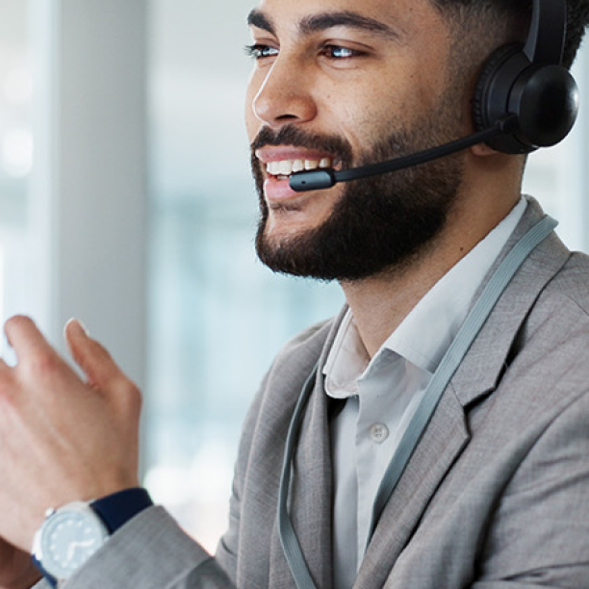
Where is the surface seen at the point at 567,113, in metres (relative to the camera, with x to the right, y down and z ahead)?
(0.22, -0.14, 0.95)

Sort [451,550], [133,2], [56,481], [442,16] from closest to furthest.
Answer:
[56,481] < [451,550] < [442,16] < [133,2]

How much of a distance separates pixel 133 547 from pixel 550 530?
260 mm

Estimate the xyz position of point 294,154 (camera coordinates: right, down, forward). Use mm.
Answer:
(0, -118, 1012)

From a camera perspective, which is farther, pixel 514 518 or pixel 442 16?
pixel 442 16

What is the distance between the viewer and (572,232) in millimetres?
1578

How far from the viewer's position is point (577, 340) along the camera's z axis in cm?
83

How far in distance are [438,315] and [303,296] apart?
3.43ft

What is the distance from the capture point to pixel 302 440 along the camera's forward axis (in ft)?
3.47

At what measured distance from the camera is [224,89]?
199 cm

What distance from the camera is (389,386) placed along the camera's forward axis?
3.43 feet

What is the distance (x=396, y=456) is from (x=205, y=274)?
113 cm

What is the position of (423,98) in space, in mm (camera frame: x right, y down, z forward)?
(110, -166, 1012)

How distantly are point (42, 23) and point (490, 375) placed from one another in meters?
1.23

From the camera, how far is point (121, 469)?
2.25ft

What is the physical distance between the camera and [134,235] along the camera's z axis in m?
1.87

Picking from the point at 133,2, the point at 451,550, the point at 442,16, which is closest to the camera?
the point at 451,550

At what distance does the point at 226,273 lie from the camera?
2023 millimetres

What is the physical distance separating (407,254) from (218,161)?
0.99 meters

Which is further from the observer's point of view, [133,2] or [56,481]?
[133,2]

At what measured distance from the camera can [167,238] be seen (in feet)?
6.44

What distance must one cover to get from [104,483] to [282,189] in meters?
0.41

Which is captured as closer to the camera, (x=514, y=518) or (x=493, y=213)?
(x=514, y=518)
